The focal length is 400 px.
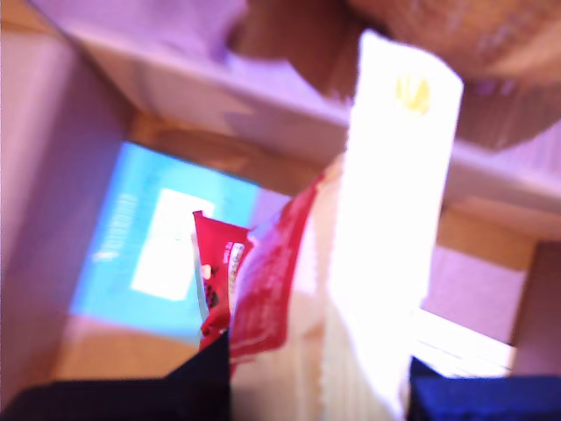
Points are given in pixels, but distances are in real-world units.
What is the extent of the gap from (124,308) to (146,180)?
0.222 ft

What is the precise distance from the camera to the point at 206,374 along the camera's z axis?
0.263 feet

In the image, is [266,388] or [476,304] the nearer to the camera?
[266,388]

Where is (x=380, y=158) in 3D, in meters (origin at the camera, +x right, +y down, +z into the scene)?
(0.015, -0.009, 0.061)

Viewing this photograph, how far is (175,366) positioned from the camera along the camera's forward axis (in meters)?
0.204

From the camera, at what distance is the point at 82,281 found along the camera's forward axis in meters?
0.205

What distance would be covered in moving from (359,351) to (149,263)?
0.566ft

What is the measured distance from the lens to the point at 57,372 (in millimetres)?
203

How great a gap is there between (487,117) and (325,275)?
0.622 feet

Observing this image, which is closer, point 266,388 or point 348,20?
point 266,388

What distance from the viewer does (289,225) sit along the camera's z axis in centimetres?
7.0

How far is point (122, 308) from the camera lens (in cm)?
20.6

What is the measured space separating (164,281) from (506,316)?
0.610ft

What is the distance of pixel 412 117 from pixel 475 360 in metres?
0.198

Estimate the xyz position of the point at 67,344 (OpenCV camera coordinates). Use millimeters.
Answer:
(-112, 66, 204)

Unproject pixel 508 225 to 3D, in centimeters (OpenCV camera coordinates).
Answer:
(11.7, 0.6, 21.1)

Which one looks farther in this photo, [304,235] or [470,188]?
[470,188]

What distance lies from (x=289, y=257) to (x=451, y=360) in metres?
0.188

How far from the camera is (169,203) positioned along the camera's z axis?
0.211 meters

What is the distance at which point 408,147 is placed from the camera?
62 millimetres

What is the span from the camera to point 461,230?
0.219 metres
